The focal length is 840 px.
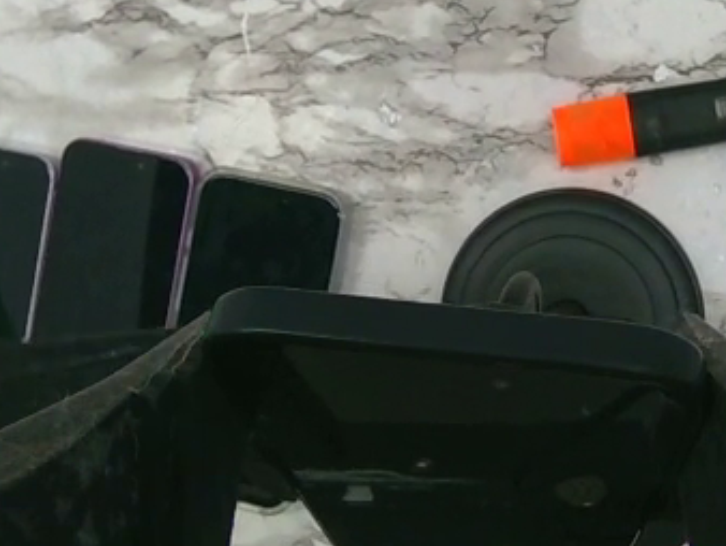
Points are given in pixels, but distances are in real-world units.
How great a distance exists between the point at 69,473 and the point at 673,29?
0.325 meters

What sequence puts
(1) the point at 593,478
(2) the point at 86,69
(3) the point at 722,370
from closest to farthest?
(3) the point at 722,370, (1) the point at 593,478, (2) the point at 86,69

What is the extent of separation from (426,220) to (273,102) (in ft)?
0.303

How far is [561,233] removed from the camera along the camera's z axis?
1.156ft

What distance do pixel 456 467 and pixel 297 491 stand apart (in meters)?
0.037

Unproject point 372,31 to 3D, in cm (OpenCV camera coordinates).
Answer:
(0.5, -11.1, 38.5)

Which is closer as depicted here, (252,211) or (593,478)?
(593,478)

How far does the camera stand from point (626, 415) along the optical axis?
0.399ft

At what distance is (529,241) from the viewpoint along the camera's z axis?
357mm

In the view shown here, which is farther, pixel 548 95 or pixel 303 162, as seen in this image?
pixel 303 162

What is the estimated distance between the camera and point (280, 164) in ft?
1.315

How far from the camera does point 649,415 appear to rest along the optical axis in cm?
12.0

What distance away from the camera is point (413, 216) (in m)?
0.382

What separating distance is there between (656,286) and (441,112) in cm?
12.2

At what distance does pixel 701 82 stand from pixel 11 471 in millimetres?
314

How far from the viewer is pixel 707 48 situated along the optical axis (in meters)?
0.338

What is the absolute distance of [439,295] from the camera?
379 mm

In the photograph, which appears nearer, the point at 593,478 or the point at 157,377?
the point at 157,377

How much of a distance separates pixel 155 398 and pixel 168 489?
13 mm

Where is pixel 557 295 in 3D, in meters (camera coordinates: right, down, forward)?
(0.083, 0.010, 0.352)

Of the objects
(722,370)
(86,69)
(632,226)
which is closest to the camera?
(722,370)

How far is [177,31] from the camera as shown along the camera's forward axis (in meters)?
0.416

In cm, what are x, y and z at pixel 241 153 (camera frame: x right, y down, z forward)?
(-5.6, -5.7, 40.7)
